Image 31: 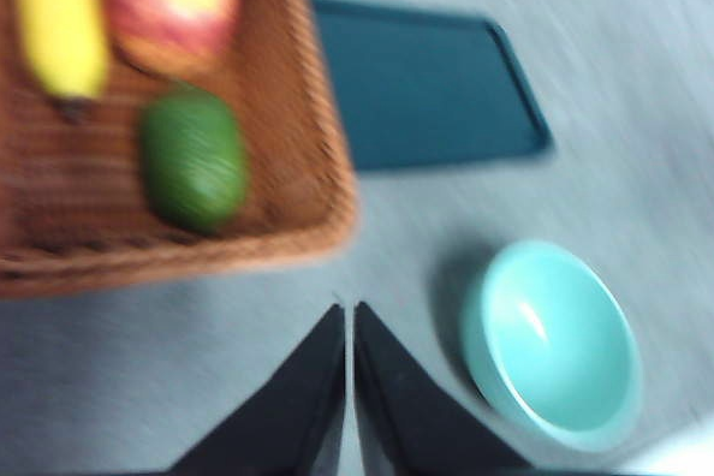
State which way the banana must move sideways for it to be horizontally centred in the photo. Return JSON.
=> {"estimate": "right"}
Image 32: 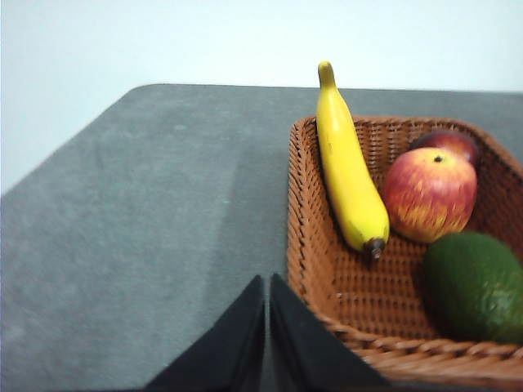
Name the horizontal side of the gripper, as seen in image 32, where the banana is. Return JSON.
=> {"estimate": "right"}
